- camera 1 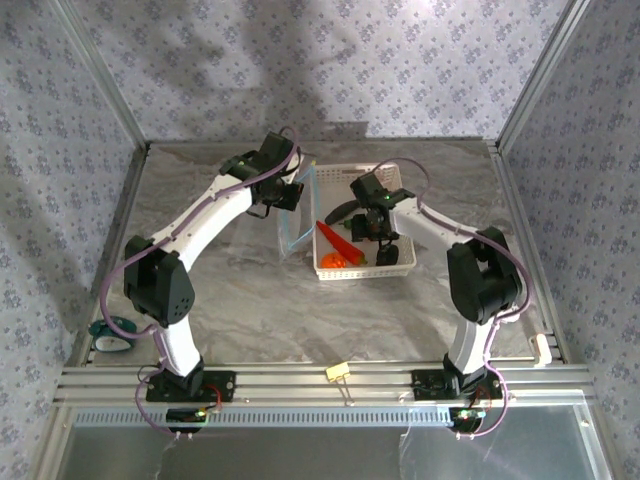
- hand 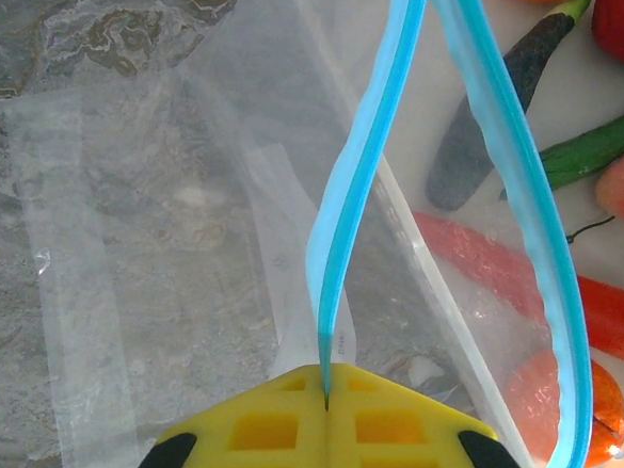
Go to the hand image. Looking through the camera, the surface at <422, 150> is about 26.5cm away.
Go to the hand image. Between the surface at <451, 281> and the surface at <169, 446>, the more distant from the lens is the surface at <451, 281>.
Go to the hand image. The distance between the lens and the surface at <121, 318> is 26.5cm.
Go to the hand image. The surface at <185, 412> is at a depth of 26.1cm.
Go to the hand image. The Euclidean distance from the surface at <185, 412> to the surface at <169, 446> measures 22.3cm.
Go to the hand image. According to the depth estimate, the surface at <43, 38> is 27.8cm from the camera.
